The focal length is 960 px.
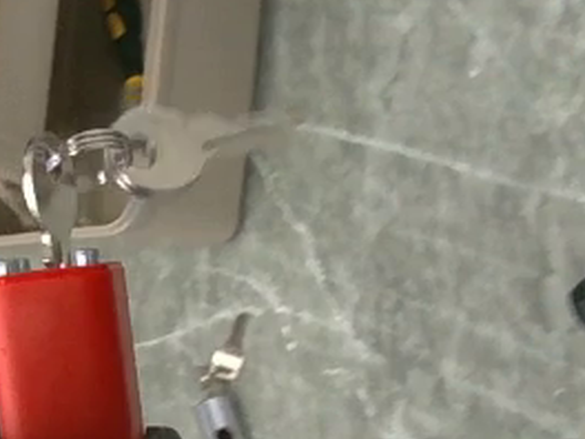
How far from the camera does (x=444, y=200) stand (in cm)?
53.2

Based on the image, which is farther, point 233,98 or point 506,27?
point 233,98

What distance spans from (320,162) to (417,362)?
0.137 meters

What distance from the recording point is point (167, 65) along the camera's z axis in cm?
53.7

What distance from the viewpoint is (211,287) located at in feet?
2.014

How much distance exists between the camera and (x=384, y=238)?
21.59 inches

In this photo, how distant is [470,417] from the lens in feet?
1.628

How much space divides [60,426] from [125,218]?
0.404 m

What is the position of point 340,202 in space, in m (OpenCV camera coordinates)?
(0.025, -0.008, 0.571)

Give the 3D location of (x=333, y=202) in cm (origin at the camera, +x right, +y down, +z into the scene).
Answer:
(2.1, -0.8, 57.3)

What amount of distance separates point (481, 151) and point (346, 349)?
0.127 m

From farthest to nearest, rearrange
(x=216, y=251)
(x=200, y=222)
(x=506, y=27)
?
(x=216, y=251) → (x=200, y=222) → (x=506, y=27)

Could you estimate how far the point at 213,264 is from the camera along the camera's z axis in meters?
0.616

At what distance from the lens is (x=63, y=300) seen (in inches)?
4.54

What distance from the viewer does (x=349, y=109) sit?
0.583 m

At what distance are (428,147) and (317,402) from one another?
0.153 m

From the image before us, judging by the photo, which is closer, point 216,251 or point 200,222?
point 200,222

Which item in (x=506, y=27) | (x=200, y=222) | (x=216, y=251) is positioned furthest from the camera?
(x=216, y=251)

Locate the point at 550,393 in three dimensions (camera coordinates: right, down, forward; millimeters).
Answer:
(121, 84, 476)

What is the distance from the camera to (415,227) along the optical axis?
1.769ft

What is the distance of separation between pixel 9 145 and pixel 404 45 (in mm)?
228

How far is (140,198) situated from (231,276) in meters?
0.112
